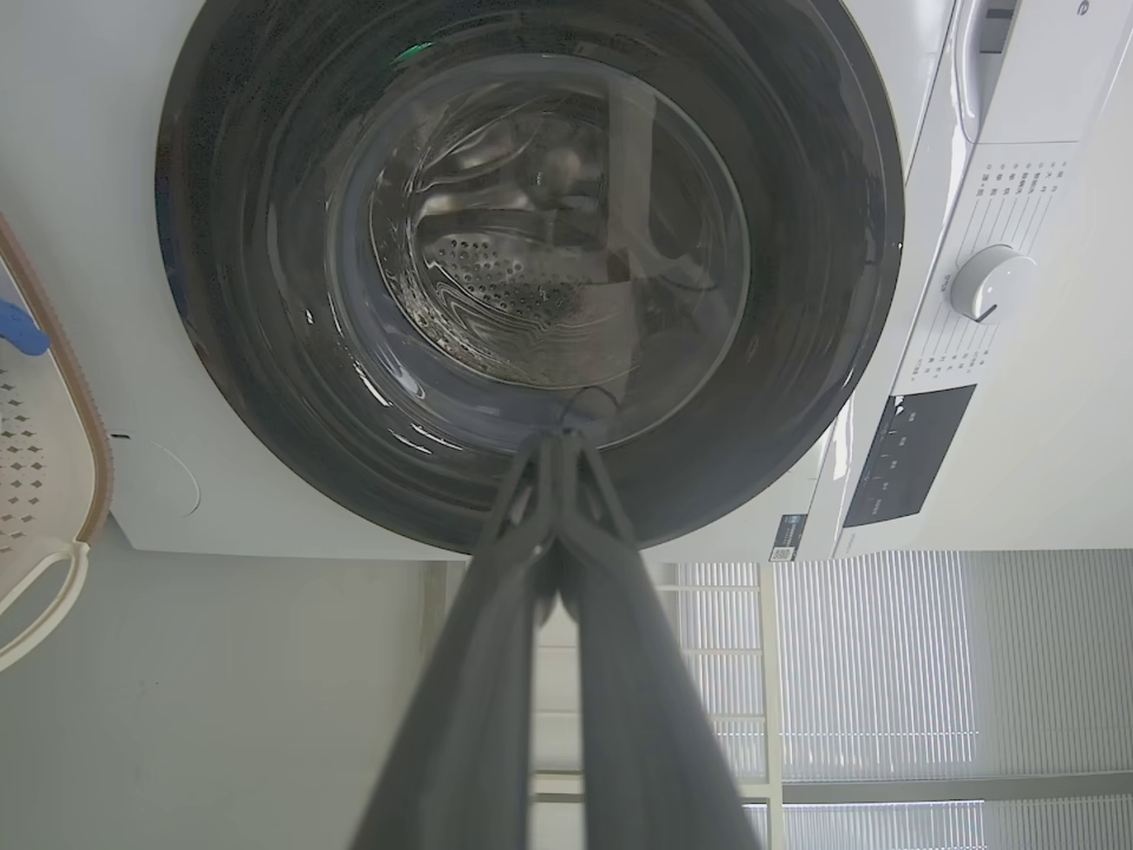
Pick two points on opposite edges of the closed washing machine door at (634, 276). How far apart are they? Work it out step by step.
Actual size ≈ 48.4 cm
Opposite edges: (175, 276), (896, 276)
Apparent size = 896 − 175 = 721 px
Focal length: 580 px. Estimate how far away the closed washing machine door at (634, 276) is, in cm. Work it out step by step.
Depth = focal length × actual size ÷ apparent size = 580 × 48.4 ÷ 721 = 38.9 cm
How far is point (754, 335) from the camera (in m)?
0.430
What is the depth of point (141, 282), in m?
0.428
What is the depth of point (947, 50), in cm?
34.4
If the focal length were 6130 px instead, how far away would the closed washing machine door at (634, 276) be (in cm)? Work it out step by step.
Depth = focal length × actual size ÷ apparent size = 6130 × 48.4 ÷ 721 = 411.5 cm
